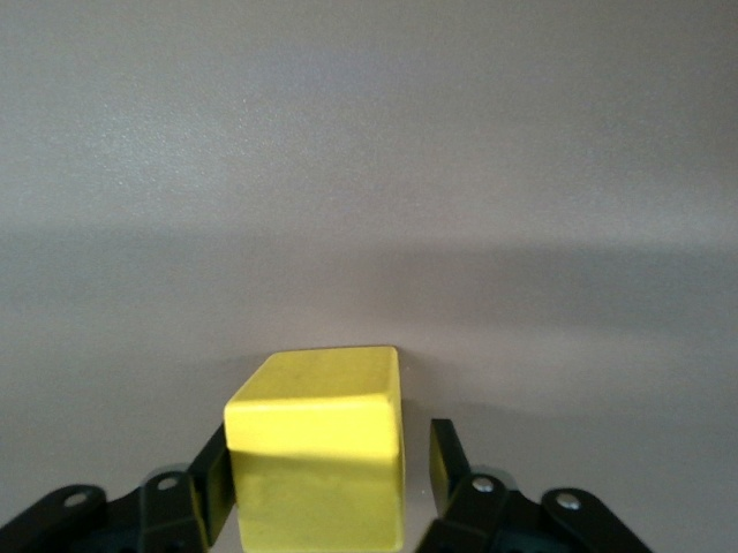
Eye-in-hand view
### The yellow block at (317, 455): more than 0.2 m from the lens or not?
nope

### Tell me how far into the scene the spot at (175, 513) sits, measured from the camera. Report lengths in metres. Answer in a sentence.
It's about 0.101 m away.

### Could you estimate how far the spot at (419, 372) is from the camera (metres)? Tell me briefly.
0.172 m from the camera.

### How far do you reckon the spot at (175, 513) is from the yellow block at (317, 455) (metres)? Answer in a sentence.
My estimate is 0.040 m.

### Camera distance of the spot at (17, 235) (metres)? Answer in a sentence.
It's roughly 0.174 m from the lens.

